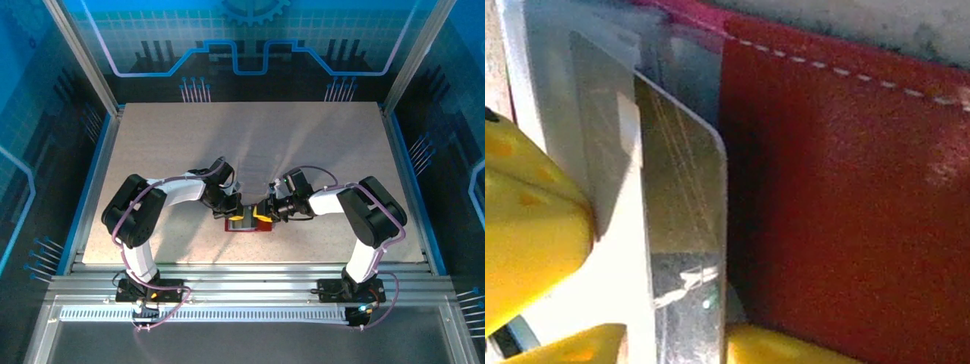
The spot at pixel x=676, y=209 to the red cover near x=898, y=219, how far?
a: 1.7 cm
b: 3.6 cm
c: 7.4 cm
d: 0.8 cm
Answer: b
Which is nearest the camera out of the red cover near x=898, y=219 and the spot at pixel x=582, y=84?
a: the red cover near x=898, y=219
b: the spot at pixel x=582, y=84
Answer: a
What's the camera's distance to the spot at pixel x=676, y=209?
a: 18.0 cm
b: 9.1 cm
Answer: b
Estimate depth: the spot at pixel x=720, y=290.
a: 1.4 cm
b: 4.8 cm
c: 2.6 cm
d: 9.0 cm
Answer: d
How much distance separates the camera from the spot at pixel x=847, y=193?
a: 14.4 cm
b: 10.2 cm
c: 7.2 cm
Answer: c
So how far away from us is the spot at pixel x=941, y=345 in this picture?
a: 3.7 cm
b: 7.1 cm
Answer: b
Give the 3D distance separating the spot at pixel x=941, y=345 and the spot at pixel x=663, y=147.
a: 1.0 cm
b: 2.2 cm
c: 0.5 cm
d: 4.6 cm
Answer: d
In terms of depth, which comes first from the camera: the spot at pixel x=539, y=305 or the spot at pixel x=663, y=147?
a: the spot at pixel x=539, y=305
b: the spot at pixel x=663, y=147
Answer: b
